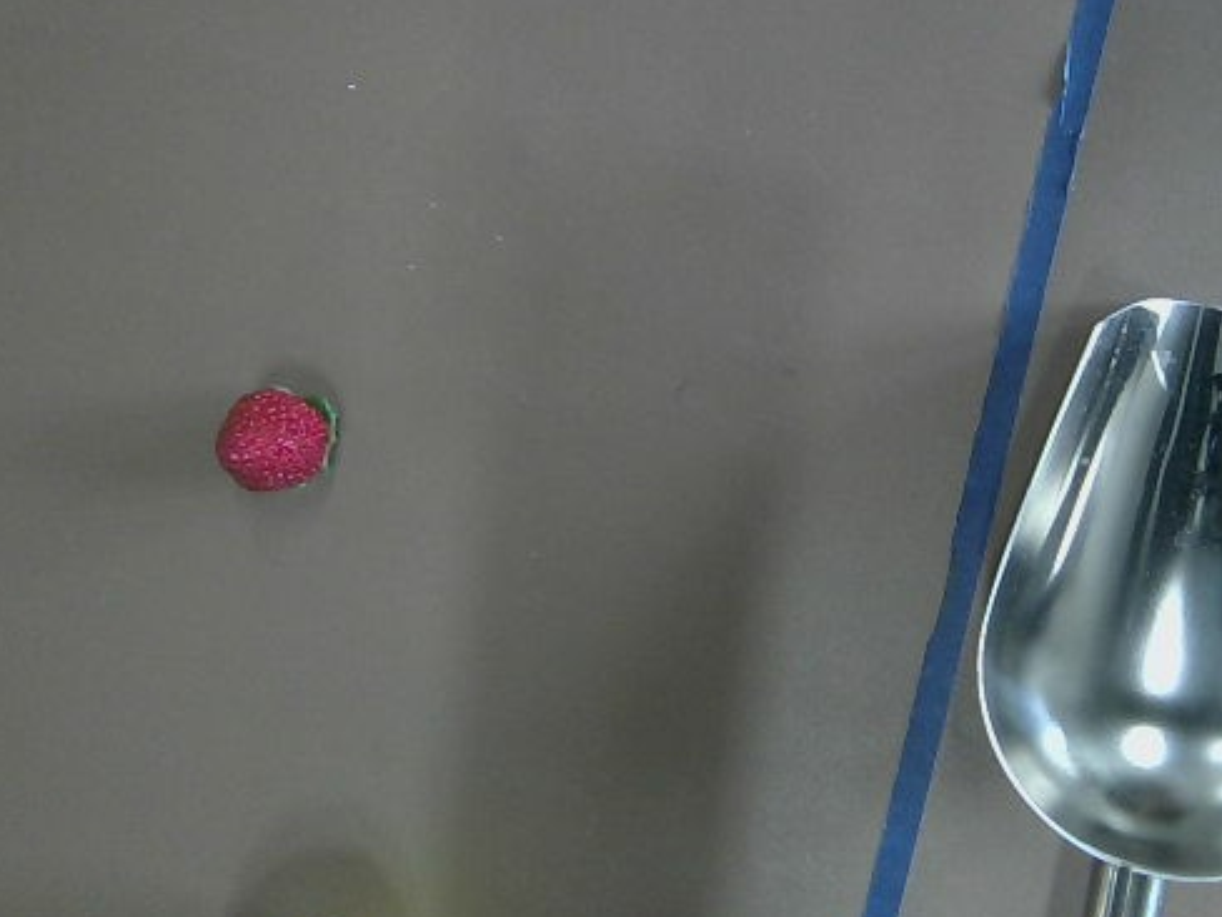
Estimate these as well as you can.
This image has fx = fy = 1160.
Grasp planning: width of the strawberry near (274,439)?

about 31 mm

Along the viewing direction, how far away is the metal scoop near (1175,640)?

about 309 mm

